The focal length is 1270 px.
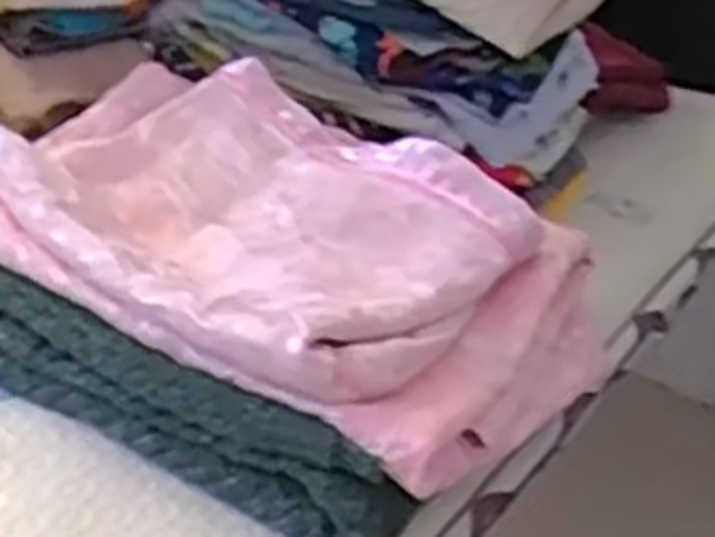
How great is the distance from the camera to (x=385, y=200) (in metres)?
0.695

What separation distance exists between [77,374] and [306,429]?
0.128 metres

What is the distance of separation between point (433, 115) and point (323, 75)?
0.080 meters

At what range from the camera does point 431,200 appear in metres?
0.692

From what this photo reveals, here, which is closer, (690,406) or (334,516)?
(334,516)

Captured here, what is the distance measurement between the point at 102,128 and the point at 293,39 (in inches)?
6.58

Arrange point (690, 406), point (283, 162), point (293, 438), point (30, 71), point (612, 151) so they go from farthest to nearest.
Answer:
point (690, 406)
point (612, 151)
point (30, 71)
point (283, 162)
point (293, 438)

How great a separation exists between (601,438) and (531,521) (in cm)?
13.5

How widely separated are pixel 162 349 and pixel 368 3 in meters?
0.323

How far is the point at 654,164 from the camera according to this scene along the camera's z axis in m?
1.074

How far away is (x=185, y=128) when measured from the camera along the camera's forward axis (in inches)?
29.76

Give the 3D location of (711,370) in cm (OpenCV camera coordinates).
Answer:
(45.5, 13.2, 166.1)

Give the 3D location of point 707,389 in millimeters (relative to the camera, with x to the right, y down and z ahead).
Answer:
(451, 157, 1665)

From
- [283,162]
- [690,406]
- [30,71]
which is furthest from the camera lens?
[690,406]

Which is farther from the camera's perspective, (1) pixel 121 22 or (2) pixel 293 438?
(1) pixel 121 22

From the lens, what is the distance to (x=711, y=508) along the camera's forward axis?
5.054 feet

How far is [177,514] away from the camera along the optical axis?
1.938 feet

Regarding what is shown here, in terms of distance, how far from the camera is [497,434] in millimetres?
623

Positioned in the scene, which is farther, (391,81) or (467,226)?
(391,81)

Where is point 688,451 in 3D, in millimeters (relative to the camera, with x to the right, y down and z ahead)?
(410, 227, 1596)

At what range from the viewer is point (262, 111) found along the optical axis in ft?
2.499

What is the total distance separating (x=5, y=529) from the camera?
1.857ft

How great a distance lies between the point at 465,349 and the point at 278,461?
12.6 cm
